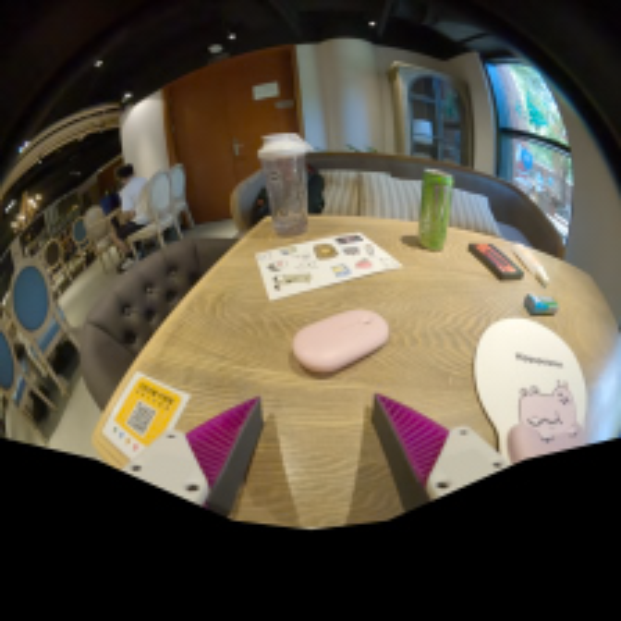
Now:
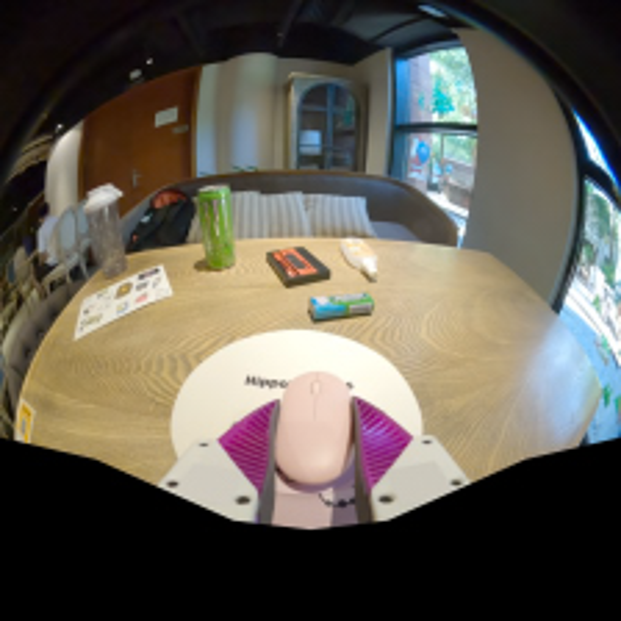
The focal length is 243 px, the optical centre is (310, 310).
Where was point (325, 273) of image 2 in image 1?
[521, 273]
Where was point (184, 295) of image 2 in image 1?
[416, 270]
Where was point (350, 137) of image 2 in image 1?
[455, 130]
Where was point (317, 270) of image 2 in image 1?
[516, 270]
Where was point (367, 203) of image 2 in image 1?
[490, 203]
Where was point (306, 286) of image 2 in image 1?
[512, 282]
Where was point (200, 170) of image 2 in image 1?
[313, 145]
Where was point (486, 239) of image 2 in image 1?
[581, 258]
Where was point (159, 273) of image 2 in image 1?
[363, 241]
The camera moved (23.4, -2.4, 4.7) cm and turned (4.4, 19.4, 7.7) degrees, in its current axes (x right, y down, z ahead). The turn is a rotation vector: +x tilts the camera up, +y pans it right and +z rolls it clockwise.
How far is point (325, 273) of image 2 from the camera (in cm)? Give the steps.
In image 1: (521, 273)
Lens distortion: too large to triangulate
Estimated depth ≈ 39.1 cm
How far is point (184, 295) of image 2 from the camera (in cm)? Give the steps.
In image 1: (416, 270)
Lens distortion: too large to triangulate
Estimated depth ≈ 35.2 cm
